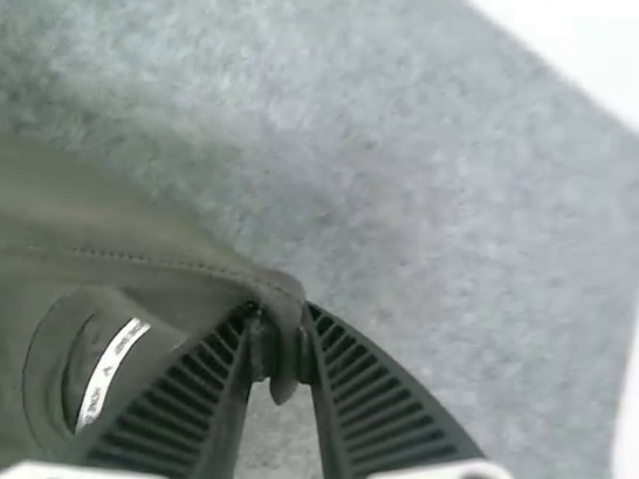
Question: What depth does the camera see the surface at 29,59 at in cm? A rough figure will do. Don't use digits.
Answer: Twenty-eight centimetres

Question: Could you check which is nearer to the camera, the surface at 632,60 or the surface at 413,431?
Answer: The surface at 413,431

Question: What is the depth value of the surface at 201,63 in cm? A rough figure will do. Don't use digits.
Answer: Thirty-two centimetres

